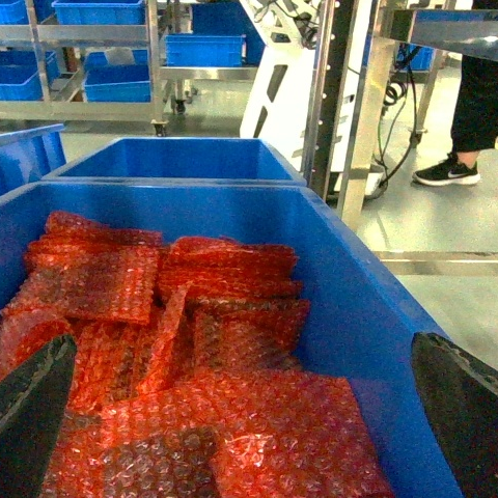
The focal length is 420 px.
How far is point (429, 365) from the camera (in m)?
0.093
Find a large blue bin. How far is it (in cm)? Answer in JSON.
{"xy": [229, 161], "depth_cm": 96.9}
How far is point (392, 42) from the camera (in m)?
0.676
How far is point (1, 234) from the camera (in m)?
0.418
